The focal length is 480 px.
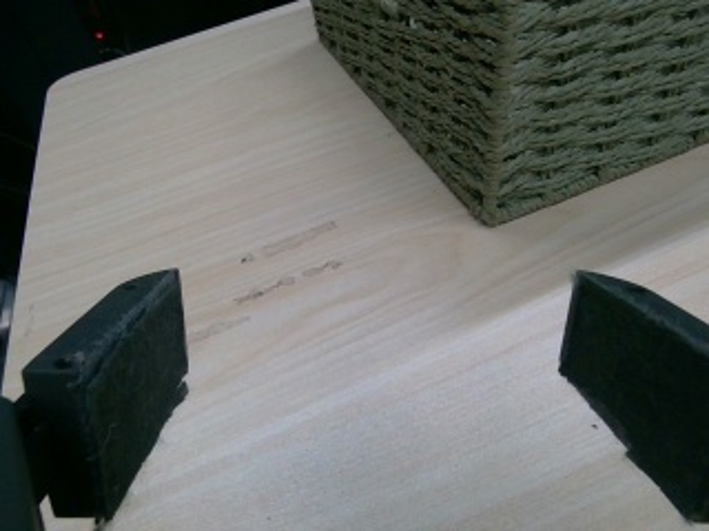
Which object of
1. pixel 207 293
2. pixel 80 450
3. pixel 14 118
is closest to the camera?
pixel 80 450

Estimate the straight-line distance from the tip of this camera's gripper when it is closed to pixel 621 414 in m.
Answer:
0.054

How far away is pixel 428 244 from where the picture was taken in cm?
23.1

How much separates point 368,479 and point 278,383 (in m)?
0.052

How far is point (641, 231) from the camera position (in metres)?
0.218

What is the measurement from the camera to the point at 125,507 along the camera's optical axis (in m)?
0.169

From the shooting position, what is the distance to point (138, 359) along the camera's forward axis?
77 millimetres

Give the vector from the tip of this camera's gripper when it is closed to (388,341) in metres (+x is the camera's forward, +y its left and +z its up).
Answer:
(0.085, -0.010, -0.024)

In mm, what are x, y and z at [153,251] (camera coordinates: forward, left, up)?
(255, 109, 8)

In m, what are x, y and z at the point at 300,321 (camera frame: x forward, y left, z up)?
(0.212, 0.024, -0.025)

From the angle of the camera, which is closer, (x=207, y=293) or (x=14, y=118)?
(x=207, y=293)

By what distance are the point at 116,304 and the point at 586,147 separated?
20.9 cm

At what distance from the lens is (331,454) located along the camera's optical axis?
17.2cm

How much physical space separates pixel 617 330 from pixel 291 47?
0.373m

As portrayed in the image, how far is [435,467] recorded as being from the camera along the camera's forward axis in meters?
0.164

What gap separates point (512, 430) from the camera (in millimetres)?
169

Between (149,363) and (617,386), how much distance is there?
3.26 inches

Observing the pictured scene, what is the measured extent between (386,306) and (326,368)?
3.8 cm

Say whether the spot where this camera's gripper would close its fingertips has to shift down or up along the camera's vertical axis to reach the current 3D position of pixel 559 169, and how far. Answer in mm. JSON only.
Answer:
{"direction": "up", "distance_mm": 51}

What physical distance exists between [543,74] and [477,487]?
15.2 centimetres

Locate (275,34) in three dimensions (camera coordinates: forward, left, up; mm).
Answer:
(414, 68, 201)

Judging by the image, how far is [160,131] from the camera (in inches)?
13.25

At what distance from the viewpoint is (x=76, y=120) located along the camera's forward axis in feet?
1.199

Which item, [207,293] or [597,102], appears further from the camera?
[207,293]

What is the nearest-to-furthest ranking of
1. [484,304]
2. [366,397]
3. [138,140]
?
[366,397] < [484,304] < [138,140]

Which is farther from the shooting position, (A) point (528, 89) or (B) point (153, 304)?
(A) point (528, 89)

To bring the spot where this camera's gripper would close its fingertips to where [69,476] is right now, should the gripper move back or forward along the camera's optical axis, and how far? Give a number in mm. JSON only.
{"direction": "back", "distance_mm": 47}
